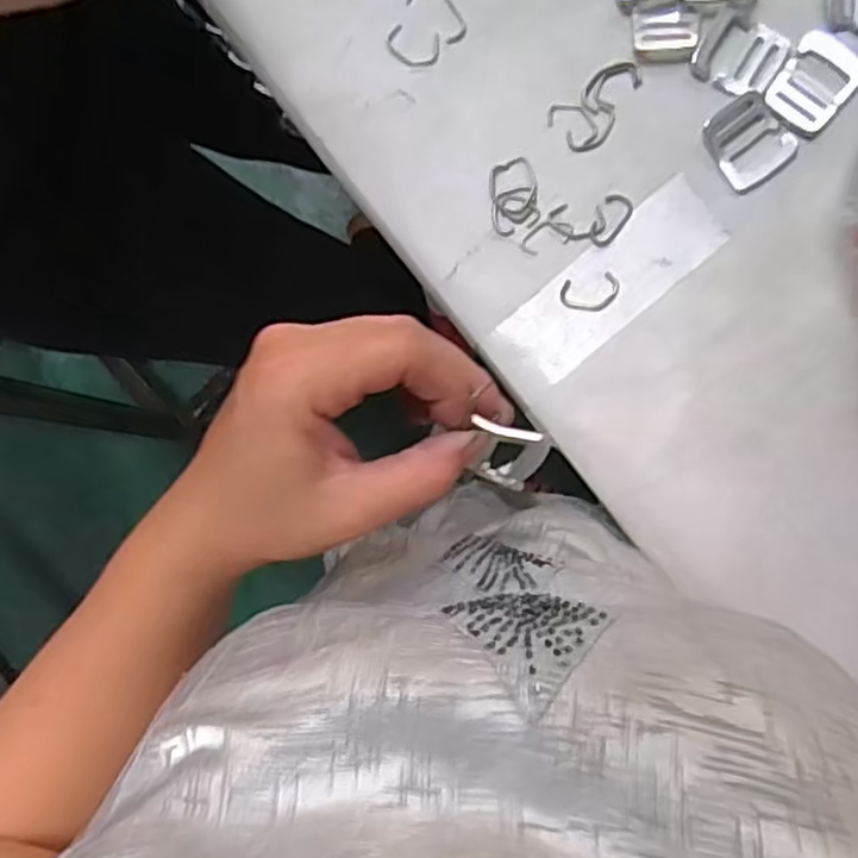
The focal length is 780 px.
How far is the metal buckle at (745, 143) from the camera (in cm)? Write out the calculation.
Endpoints: (719, 109), (774, 177)
Physical size: about 4.7 cm
Apparent size = sqrt((774 - 719)^2 + (177 - 109)^2) = 87 px
Distance = focal length * physical size / apparent size = 780 * 4.7 / 87 = 42.1 cm
